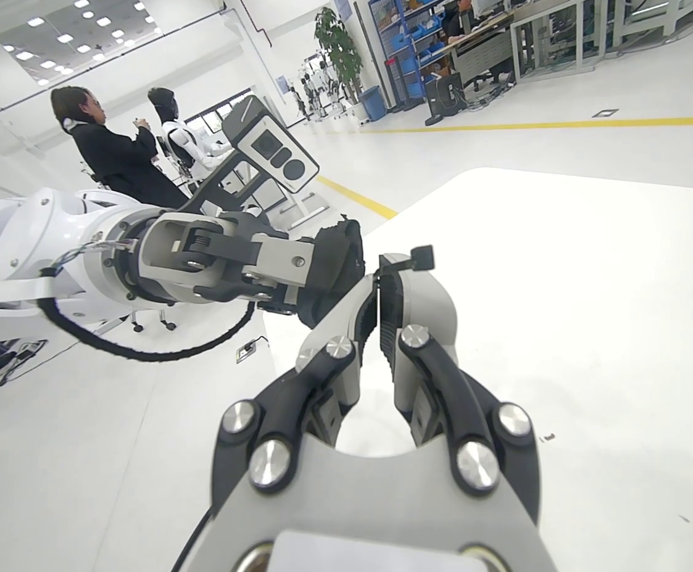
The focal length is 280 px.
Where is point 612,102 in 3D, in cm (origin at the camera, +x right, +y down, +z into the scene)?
(206.2, -142.6, 181.3)

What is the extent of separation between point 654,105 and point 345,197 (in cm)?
249.9

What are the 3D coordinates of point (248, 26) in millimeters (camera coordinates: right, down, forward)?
(-1760, -4765, 4985)

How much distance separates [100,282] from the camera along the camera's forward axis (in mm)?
203

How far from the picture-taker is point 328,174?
12.495ft

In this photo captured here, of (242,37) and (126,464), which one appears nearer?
(126,464)

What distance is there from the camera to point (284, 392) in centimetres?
7.9

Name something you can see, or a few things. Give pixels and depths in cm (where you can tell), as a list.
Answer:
- white table (576, 260): 31.2 cm
- black zip tie (421, 258)

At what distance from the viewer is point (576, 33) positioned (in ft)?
8.041

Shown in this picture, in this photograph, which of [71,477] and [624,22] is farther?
[624,22]

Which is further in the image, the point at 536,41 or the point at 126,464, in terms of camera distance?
the point at 536,41

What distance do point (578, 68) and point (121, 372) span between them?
197.97 inches

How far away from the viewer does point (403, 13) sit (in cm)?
368.2

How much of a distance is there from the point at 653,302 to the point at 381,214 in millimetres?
2086

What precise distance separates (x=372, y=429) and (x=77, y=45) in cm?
750.2

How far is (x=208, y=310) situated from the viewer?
2.397m

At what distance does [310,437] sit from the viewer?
6.9 cm

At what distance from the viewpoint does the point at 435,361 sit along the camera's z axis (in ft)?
0.259
